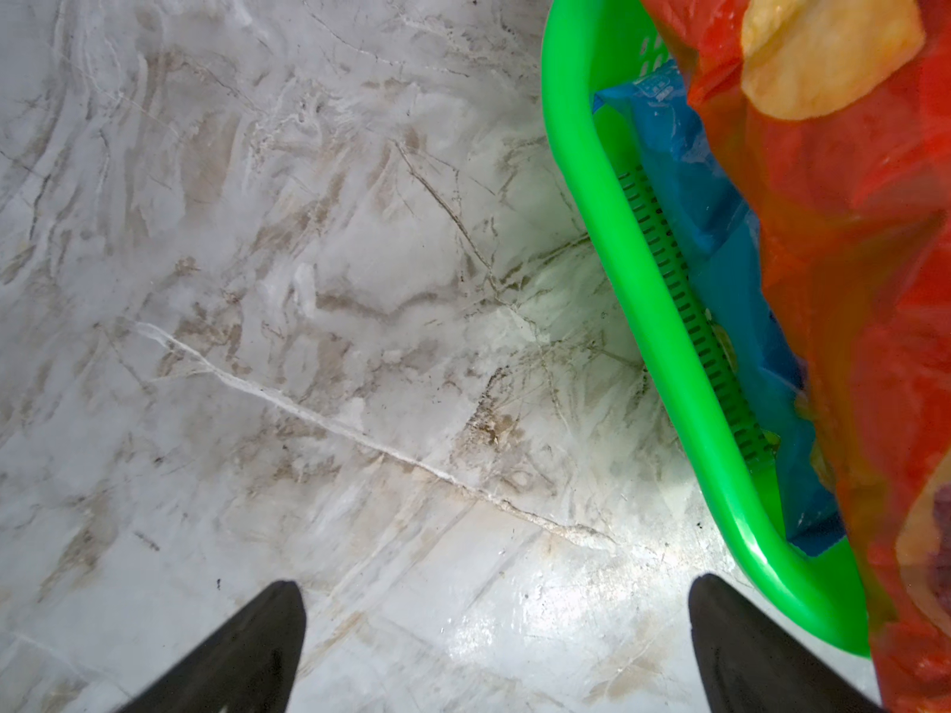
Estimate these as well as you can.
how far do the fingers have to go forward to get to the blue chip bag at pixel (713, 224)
About 10.5cm
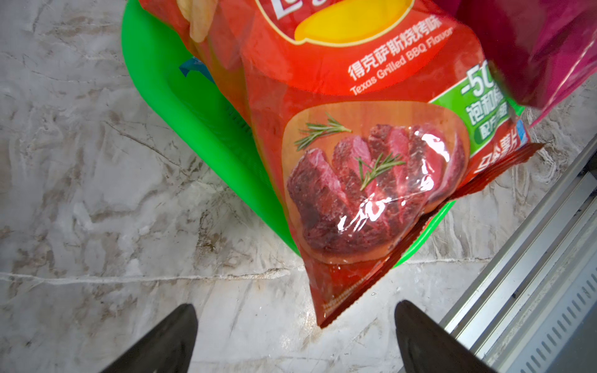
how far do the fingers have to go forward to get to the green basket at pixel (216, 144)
About 7.8cm
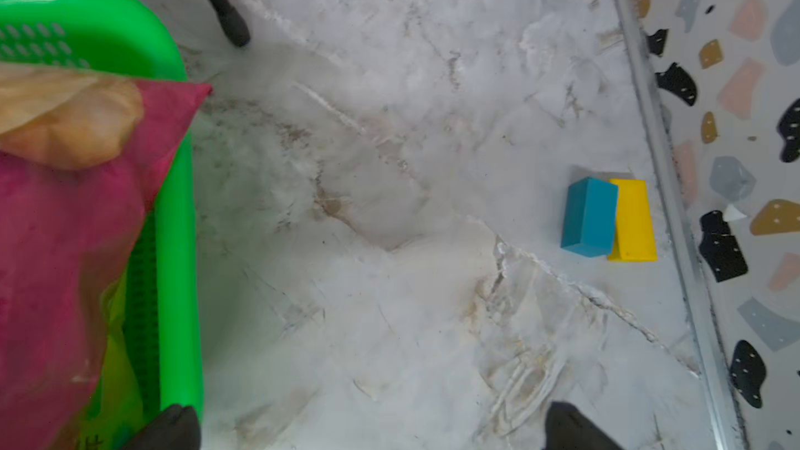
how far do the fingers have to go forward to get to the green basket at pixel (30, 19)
About 15.1cm
